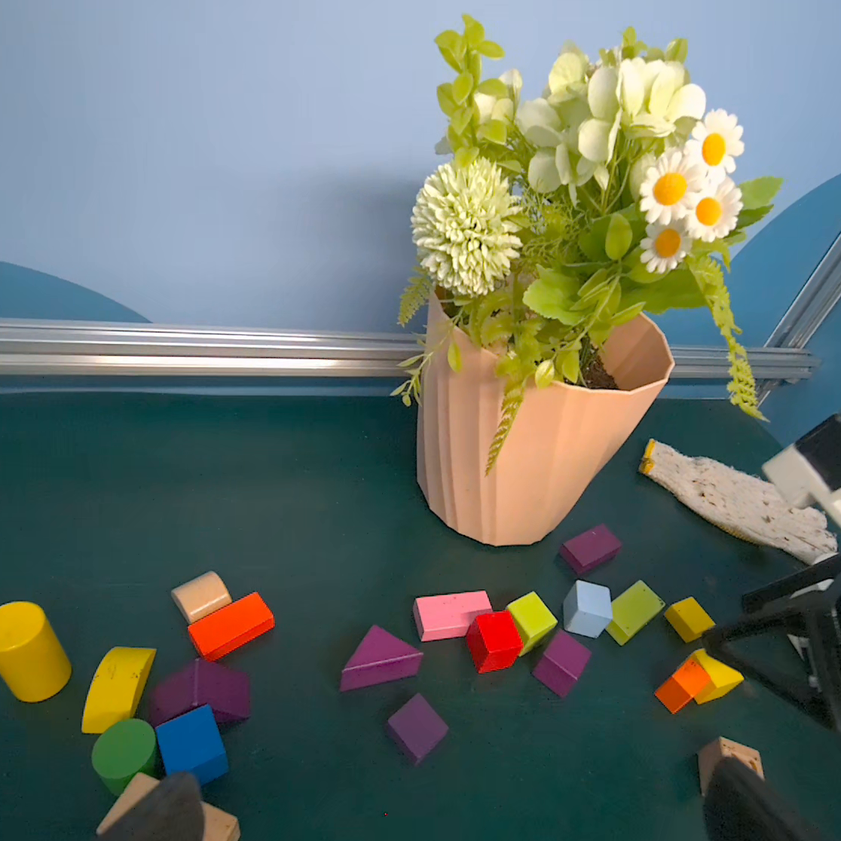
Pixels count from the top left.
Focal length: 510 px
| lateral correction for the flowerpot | right |
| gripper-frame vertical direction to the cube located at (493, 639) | down |
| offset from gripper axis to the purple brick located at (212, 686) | left: 0.143 metres and down: 0.148 metres |
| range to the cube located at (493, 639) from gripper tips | 0.273 metres |
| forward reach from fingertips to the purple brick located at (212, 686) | 0.160 metres |
